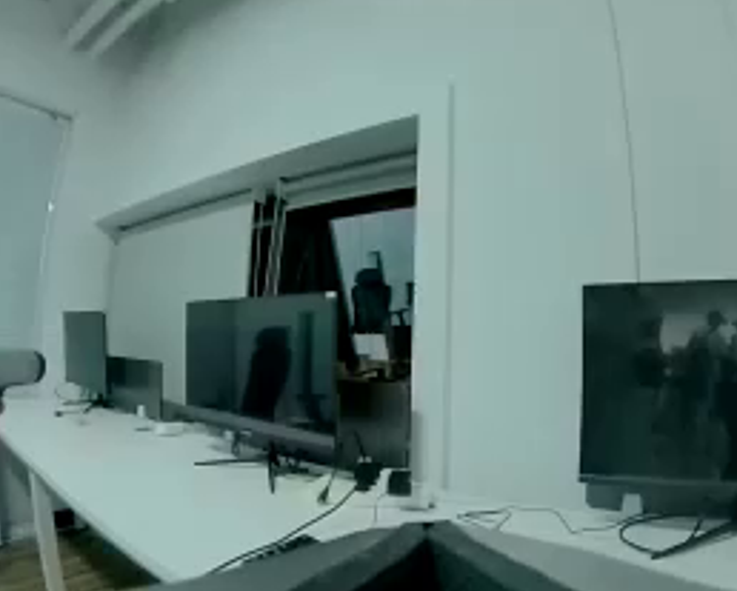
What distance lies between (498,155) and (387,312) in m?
0.640

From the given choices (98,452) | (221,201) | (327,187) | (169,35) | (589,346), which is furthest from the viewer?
(169,35)

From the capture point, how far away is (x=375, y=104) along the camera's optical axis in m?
1.340

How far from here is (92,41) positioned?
2.333 metres

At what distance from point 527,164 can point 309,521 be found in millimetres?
976

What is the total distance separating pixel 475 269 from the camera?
1.081 m

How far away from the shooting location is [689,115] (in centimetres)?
81.5

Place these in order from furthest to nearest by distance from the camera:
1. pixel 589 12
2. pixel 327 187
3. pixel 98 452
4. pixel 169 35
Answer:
pixel 169 35 → pixel 327 187 → pixel 98 452 → pixel 589 12

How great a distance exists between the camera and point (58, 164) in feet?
7.536

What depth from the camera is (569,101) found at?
0.988m

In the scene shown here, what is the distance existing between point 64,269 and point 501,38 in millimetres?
2578

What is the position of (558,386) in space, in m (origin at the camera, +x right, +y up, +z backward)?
(0.438, -0.212, -0.921)

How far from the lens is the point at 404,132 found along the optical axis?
134.5cm

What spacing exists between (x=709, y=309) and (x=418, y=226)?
76.4 centimetres

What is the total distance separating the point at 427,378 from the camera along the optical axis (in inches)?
43.56

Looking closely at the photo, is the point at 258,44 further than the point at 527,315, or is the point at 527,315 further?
the point at 258,44

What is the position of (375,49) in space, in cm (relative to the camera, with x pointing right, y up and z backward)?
(0.9, 84.7, -138.5)

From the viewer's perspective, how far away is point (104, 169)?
99.56 inches

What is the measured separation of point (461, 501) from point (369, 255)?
916 mm

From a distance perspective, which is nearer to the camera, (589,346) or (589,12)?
(589,346)

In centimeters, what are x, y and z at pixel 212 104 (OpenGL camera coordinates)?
(-73.4, 88.5, -190.0)

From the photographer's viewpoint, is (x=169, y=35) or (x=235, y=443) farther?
(x=169, y=35)

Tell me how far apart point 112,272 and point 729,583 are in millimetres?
3090
